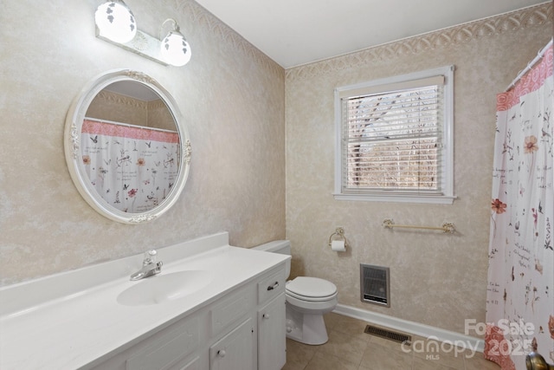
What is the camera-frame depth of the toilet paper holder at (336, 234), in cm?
255.9
